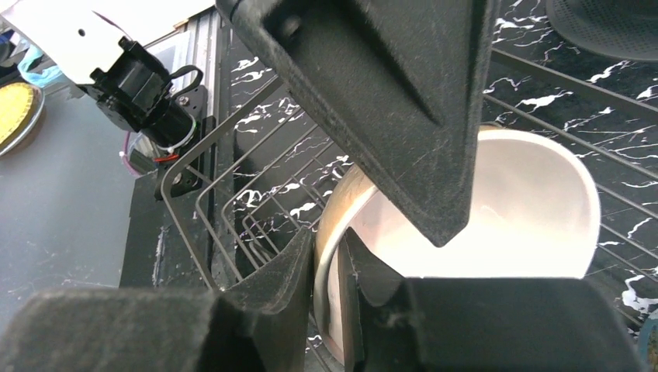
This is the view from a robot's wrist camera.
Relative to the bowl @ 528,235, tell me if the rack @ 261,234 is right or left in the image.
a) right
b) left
b)
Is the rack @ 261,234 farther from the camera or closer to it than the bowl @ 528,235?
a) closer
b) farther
b)
